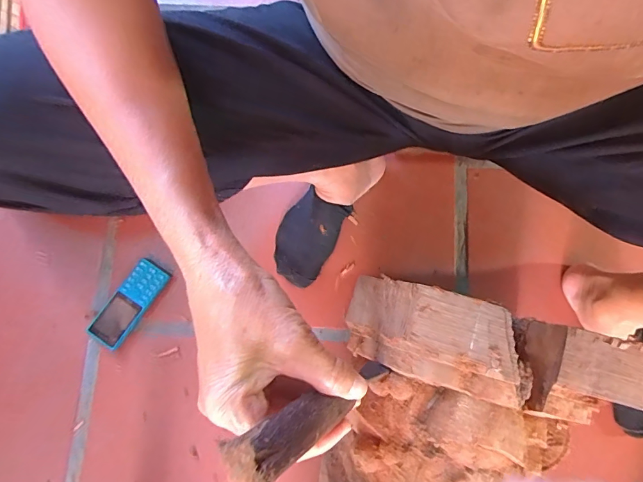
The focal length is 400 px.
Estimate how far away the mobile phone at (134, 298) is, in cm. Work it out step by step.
Opposite edges: (159, 265), (99, 342)
Real size across the view ≈ 13.8 cm
Size in pixels = √((159 - 99)² + (342 - 265)²) = 98 px
Depth = focal length × real size / size in pixels = 400 × 13.8 / 98 = 56.3 cm
